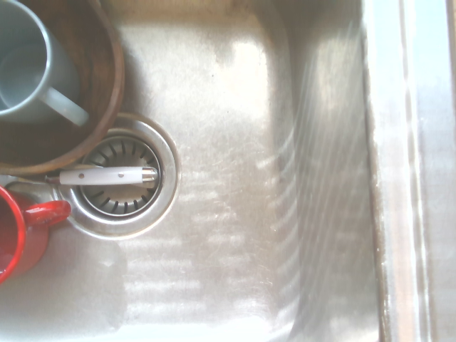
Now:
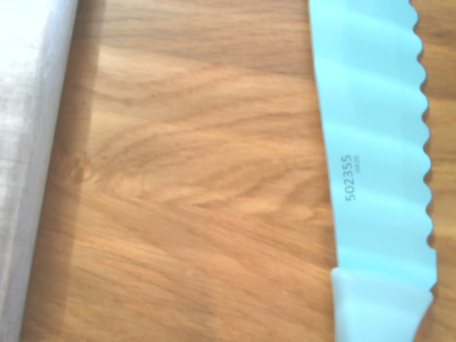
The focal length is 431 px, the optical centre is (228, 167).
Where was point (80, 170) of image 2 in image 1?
out of view
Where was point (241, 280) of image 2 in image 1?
out of view
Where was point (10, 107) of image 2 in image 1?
out of view
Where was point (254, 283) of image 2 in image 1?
out of view
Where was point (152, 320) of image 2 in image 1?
out of view
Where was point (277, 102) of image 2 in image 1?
out of view
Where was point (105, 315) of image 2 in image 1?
out of view
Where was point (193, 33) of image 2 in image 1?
out of view
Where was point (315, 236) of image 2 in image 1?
out of view
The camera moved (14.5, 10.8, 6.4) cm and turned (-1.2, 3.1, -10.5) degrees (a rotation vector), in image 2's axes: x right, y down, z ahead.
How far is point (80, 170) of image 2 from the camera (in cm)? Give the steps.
Match in image 1: out of view, so can't triangulate
Estimated depth: about 14.2 cm
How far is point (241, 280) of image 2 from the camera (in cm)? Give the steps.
Match in image 1: out of view, so can't triangulate
Estimated depth: about 14.3 cm
